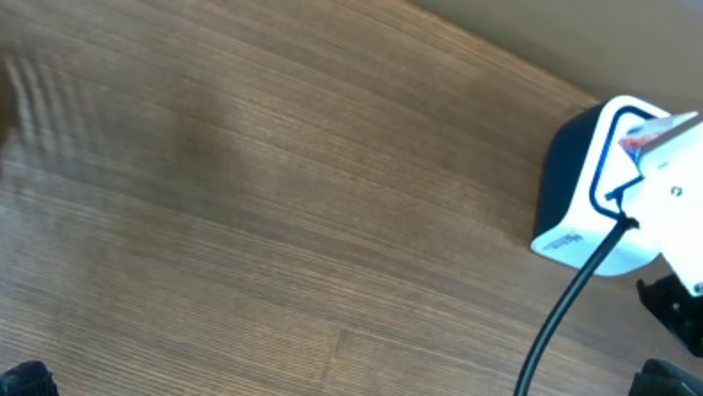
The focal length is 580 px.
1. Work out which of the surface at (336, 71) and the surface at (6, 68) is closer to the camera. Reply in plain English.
The surface at (6, 68) is in front.
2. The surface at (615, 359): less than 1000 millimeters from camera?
Yes
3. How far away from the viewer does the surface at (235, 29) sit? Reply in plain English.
440 millimeters, roughly.
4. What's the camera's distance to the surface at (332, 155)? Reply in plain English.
Its depth is about 438 millimeters.
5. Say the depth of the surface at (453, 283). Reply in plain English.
I'd say 442 millimeters.
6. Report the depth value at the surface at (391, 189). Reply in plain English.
447 millimeters from the camera.
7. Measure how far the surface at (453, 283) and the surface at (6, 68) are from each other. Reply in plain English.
They're about 349 millimeters apart.
